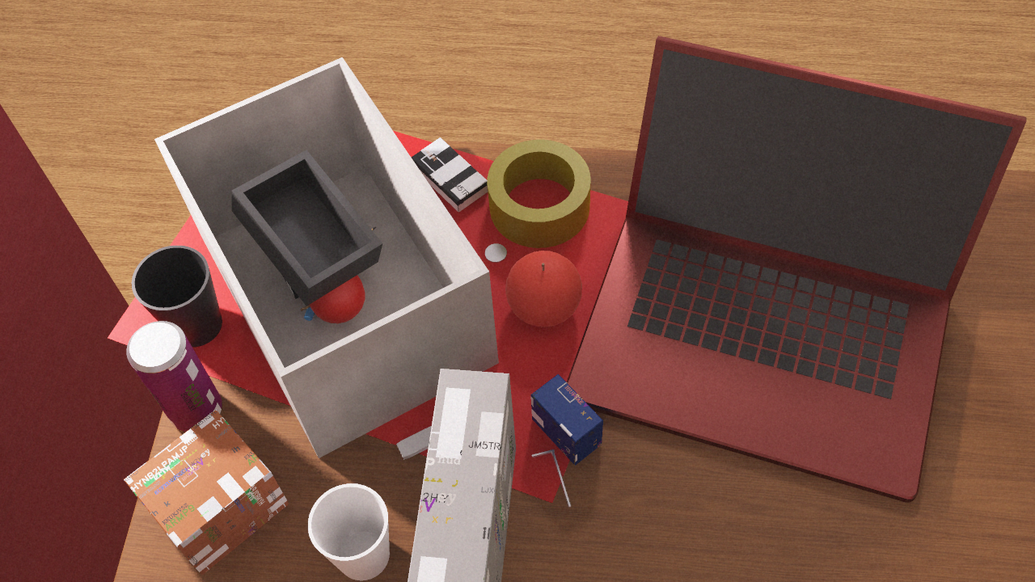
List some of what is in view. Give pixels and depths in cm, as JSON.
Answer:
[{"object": "box", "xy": [208, 491], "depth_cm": 98.3}]

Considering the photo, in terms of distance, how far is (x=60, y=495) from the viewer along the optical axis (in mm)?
1531

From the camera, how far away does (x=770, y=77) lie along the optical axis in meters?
1.06

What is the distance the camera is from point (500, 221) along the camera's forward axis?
1191 mm

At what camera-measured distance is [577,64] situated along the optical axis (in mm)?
2396

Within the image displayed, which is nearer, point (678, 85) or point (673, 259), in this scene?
point (678, 85)

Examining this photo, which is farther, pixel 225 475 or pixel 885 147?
pixel 885 147

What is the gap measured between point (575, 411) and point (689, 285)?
206 millimetres

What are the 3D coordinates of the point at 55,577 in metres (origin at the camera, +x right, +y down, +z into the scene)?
(-0.631, 0.391, 1.532)

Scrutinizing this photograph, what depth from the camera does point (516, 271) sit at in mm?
1111

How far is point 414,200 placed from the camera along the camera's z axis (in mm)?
1099

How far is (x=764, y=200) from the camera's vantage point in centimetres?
113.6

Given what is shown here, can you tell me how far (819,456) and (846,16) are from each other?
1.64 m

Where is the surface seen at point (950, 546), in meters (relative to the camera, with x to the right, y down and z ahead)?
(0.391, 0.231, 1.014)

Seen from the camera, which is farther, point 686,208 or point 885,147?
point 686,208

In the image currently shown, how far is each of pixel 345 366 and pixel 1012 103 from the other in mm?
1817

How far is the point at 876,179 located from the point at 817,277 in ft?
0.41

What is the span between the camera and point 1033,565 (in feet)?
3.29
